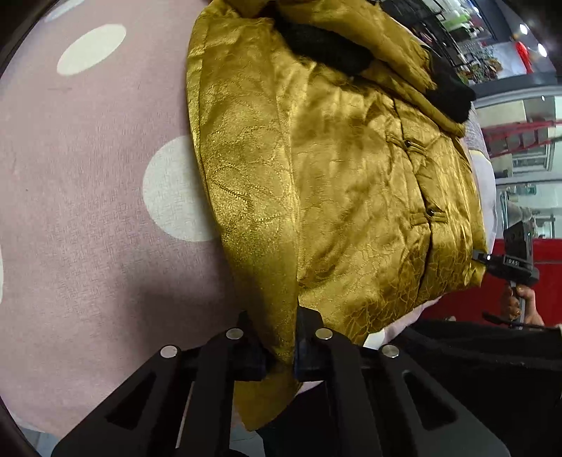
The spot at <203, 153> — depth? Measure in mm. A rough figure will do. Tell me briefly. Answer: I'd estimate 90 millimetres.
The spot at <214, 281> — depth? Measure in mm. A rough figure will do. Tell me briefly. Answer: I'd estimate 122 millimetres.
The spot at <337, 188> — depth? Measure in mm. A rough figure will do. Tell me briefly. Answer: I'd estimate 163 millimetres.
The spot at <280, 300> — depth? Measure in mm. A rough figure will do. Tell me briefly. Answer: I'd estimate 83 millimetres.
The spot at <379, 194> — depth? Measure in mm. A rough figure will do. Tell me briefly. Answer: I'd estimate 185 millimetres.
The spot at <141, 177> — depth? Measure in mm. A rough figure will do. Tell me briefly. Answer: I'd estimate 101 millimetres.
How far is the spot at <256, 180> from me, looking through this camera? Measure in mm. A rough figure will do. Tell me briefly. Answer: Looks like 87 millimetres.
Estimate how far the spot at <203, 153> lies from the spot at <280, 300> in the physical scene. Measure in mm. A rough figure will do. Tell me briefly. Answer: Around 73 millimetres.
